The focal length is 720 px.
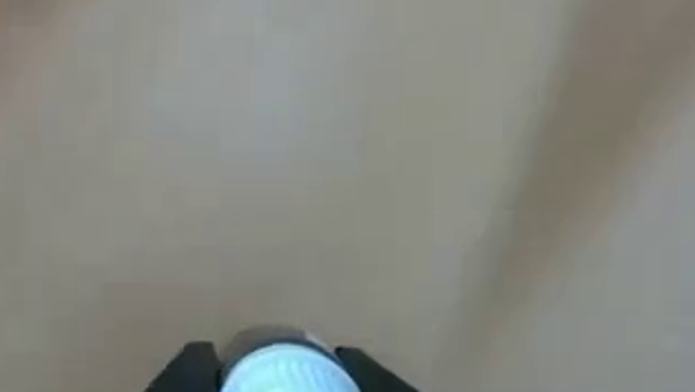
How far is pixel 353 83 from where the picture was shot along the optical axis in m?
0.124

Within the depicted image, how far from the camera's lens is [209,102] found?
116mm

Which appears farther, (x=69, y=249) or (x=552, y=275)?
(x=552, y=275)

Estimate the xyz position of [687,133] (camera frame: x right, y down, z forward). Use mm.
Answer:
(60, -11, 141)

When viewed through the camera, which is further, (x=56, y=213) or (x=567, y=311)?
(x=567, y=311)

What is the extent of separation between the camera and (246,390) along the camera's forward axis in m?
0.081

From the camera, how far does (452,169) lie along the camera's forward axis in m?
0.127

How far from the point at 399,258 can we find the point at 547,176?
0.031 metres

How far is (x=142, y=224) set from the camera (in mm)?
109

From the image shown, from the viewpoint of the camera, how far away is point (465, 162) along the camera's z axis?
128 millimetres

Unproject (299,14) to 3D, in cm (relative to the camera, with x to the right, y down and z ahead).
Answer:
(-0.8, -3.0, 12.3)

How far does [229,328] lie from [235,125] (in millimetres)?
33

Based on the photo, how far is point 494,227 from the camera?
12.7 cm

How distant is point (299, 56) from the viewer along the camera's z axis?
122 millimetres

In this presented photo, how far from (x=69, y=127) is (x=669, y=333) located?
10.8 centimetres

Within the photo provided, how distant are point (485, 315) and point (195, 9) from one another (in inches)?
2.75

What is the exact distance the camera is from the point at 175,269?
0.110 meters

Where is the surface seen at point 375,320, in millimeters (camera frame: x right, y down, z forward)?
(4, 20, 118)

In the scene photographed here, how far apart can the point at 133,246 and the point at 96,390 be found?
0.023 m

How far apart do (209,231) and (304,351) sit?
0.033 meters

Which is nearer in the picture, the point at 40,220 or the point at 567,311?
the point at 40,220
